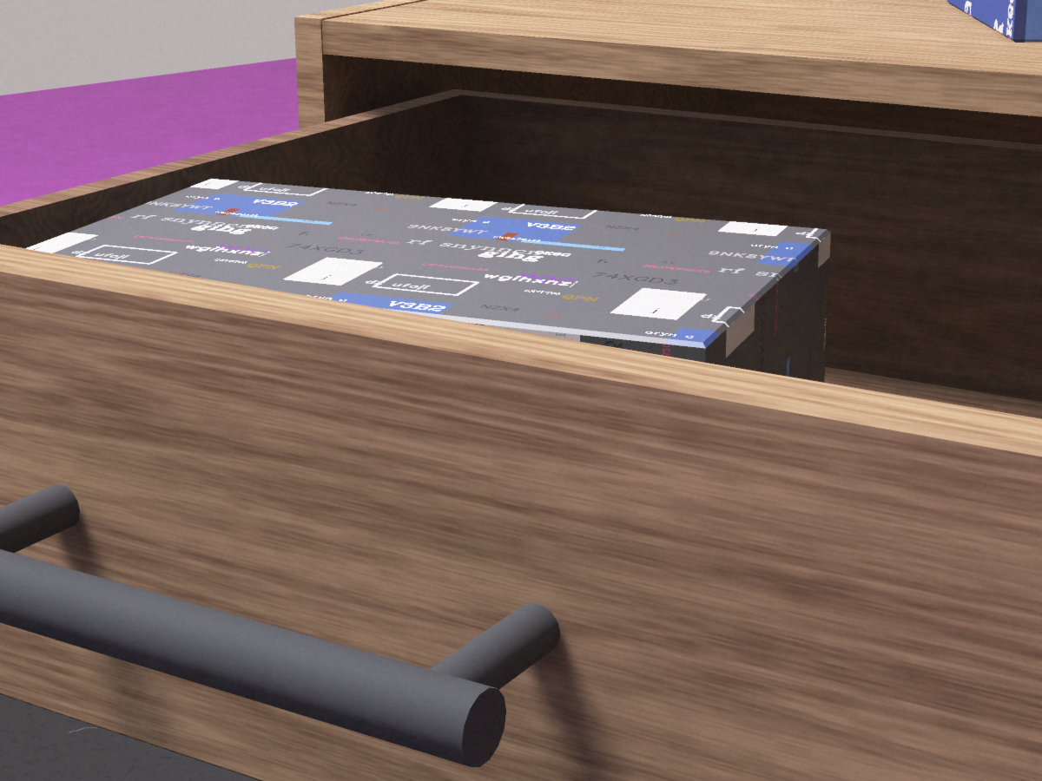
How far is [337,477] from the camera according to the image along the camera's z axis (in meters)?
0.298

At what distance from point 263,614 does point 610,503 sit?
0.239 ft

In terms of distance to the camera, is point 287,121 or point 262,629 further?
point 287,121

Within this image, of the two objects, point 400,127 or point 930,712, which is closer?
point 930,712

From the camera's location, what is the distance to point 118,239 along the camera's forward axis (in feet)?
1.392

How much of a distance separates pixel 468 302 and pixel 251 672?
121 millimetres

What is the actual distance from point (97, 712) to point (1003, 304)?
0.273m

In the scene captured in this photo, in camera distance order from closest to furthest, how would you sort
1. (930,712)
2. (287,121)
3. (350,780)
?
(930,712)
(350,780)
(287,121)

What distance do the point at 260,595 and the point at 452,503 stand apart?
45 mm

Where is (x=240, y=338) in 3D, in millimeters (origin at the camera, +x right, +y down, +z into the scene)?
(-44, -8, 301)

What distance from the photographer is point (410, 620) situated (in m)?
0.298

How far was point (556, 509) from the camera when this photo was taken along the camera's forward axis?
277 mm

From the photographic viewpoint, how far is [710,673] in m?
0.271

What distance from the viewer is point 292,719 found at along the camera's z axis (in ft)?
1.044

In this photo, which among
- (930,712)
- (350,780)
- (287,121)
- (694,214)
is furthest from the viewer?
(287,121)

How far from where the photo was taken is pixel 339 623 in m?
0.306

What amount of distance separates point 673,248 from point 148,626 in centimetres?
17.1

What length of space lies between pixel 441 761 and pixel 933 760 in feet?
0.272

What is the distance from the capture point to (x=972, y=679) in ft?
0.818

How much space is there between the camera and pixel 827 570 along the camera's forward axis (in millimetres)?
256

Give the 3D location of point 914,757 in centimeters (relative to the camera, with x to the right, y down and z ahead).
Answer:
(5.3, 4.9, 25.7)

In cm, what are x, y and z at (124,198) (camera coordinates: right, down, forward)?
(-9.6, -4.6, 46.3)

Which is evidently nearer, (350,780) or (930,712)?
(930,712)
